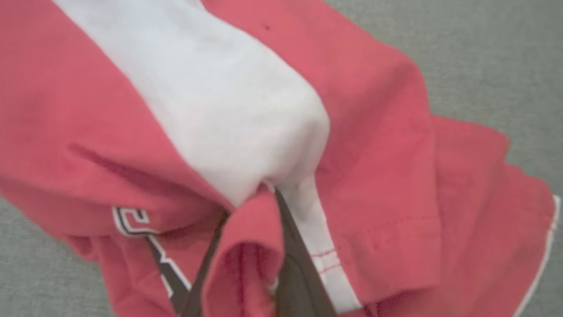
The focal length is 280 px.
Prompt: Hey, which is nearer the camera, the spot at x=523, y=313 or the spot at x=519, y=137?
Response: Between the spot at x=519, y=137 and the spot at x=523, y=313, the nearer to the camera turns out to be the spot at x=523, y=313.

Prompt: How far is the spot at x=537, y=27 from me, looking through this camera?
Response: Seen from the camera, the spot at x=537, y=27 lies at a depth of 17.8 centimetres.

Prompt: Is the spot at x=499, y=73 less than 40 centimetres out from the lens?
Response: yep

